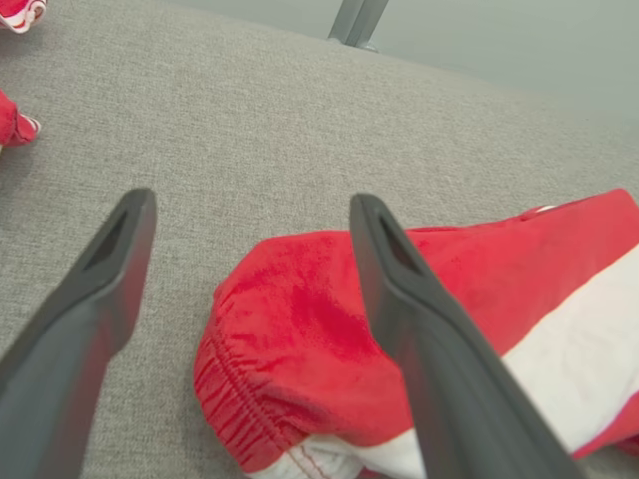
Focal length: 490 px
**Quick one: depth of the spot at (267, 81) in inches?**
11.8 in

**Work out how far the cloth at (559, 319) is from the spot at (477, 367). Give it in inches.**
4.4 in

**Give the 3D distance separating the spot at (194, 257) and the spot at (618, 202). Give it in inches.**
6.8 in

